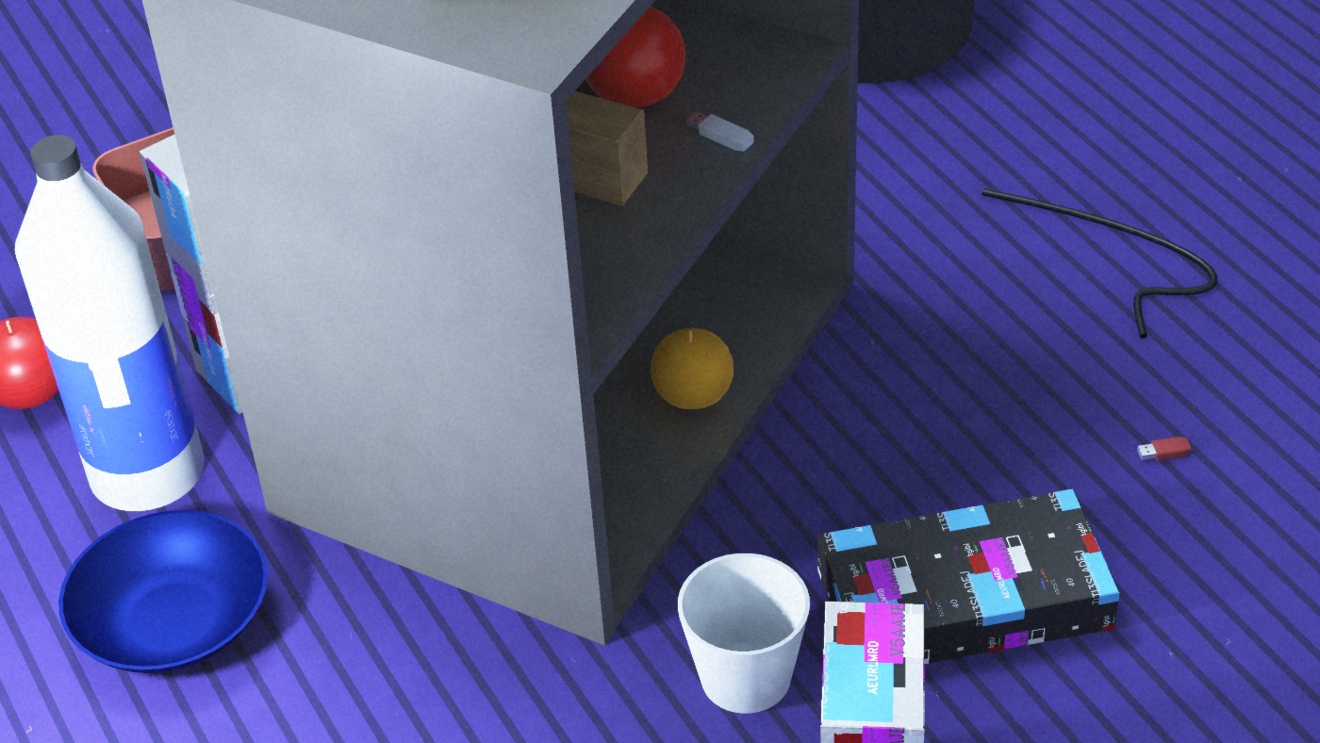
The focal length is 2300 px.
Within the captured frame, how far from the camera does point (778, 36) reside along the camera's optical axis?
5.560 feet

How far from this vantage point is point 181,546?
5.487 ft

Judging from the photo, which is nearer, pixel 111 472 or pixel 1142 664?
pixel 1142 664

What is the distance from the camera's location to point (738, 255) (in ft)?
6.148

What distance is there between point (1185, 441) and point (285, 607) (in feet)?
2.209

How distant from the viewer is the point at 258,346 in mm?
1575

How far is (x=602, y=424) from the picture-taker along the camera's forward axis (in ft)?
5.719

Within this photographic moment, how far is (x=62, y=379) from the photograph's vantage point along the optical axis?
164.0 centimetres

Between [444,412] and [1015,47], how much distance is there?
79.8 centimetres

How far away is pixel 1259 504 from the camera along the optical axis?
5.495ft

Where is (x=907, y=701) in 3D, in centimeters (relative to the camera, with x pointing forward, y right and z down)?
(135.9, 14.6, 19.5)

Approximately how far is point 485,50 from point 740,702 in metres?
0.498

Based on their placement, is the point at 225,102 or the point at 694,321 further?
the point at 694,321

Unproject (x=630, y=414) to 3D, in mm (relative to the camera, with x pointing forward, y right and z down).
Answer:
(1750, -23, 33)

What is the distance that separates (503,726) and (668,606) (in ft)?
0.496

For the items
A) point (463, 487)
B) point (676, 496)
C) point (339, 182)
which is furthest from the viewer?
point (676, 496)

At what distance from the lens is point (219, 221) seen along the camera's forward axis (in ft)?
4.929
